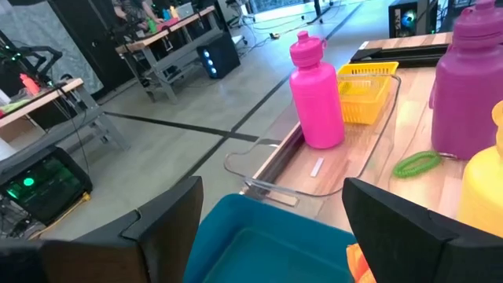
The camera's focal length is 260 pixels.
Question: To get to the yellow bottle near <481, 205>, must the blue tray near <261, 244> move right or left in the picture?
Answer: right

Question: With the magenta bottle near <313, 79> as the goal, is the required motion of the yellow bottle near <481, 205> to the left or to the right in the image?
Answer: left

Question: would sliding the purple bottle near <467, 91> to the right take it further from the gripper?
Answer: Yes

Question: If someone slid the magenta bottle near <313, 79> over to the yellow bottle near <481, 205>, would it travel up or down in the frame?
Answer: down

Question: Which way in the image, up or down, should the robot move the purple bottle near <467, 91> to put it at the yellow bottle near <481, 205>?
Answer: down

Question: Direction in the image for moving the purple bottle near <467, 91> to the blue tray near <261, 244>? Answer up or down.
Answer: down

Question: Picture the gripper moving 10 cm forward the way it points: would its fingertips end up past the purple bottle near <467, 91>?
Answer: No

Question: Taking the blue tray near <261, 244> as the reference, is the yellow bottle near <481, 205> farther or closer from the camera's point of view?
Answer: closer

